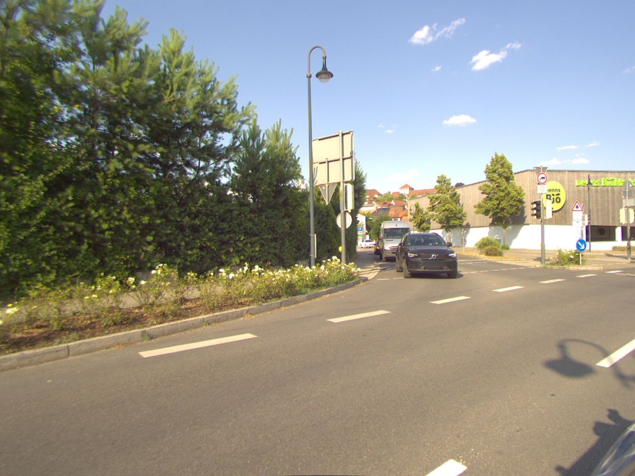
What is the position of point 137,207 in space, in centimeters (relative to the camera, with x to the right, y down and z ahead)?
(-418, -68, 921)

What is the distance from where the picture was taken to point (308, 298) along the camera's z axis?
29.4 feet

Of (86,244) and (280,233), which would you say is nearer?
(86,244)

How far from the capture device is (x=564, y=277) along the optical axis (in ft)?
44.5

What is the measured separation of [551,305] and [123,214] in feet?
31.5

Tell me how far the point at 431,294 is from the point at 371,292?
151cm

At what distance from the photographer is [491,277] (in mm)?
13568

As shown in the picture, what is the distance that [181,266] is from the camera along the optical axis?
10.3m

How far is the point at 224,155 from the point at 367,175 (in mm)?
14226

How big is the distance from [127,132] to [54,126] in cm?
144

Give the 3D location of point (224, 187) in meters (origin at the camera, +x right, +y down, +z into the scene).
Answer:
(-2.74, -1.44, 11.67)

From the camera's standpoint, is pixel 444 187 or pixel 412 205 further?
pixel 412 205

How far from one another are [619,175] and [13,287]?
52.1 meters

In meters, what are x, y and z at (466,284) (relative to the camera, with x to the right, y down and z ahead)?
(4.45, 1.34, 11.73)

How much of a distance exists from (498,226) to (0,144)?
4740 centimetres

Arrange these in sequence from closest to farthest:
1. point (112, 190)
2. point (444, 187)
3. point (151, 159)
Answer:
point (112, 190)
point (151, 159)
point (444, 187)

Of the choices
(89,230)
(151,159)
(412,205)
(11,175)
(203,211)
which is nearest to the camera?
(11,175)

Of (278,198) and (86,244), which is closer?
(86,244)

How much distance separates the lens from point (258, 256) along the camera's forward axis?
1270 cm

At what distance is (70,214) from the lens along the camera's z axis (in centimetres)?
821

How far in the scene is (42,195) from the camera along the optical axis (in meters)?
7.88

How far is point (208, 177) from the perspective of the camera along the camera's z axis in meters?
11.0

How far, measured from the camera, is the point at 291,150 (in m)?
15.1
